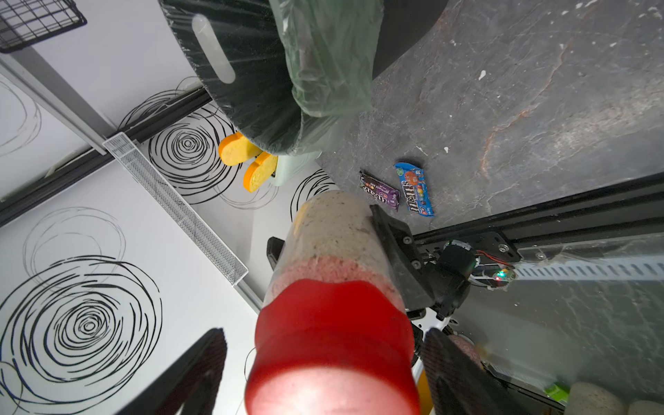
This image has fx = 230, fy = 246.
[request] How far would the fingers have to move in a straight line to touch the red lid located at 335,344?
1. 25mm
2. 12mm
[reply] 1
